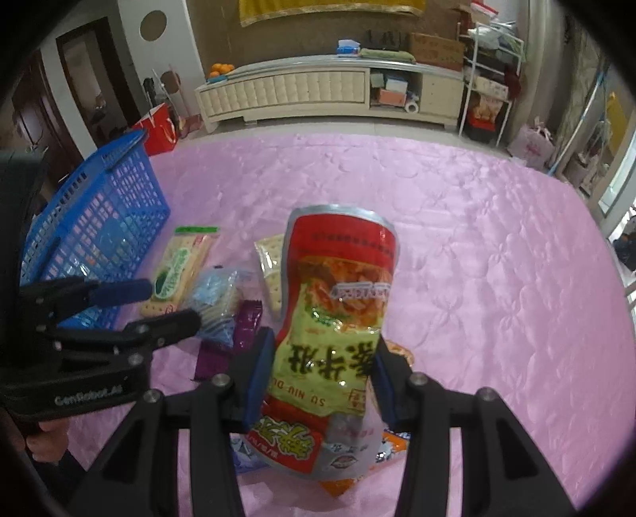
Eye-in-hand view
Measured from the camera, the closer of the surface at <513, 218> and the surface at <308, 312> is the surface at <308, 312>.
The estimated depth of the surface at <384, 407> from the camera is 0.072 m.
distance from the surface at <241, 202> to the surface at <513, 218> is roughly 0.350 m
